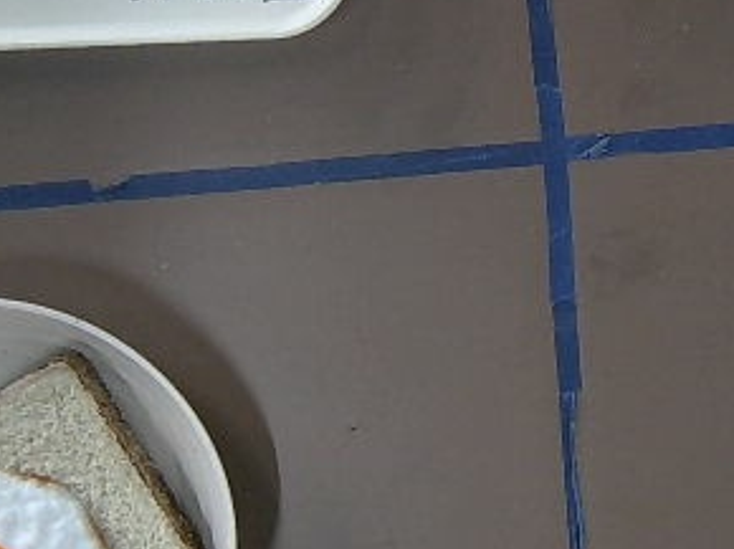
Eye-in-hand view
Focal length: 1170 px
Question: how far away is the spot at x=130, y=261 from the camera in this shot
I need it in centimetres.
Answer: I'd estimate 50.2 centimetres.

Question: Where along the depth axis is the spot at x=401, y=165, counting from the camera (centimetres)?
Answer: Approximately 48.2 centimetres.

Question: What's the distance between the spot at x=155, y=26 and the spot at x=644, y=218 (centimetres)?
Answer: Roughly 21.2 centimetres in a straight line.

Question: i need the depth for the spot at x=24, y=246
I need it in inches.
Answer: Approximately 19.9 inches.

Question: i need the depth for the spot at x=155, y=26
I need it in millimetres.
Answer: Around 484 millimetres.

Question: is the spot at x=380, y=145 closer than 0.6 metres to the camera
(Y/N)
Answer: Y

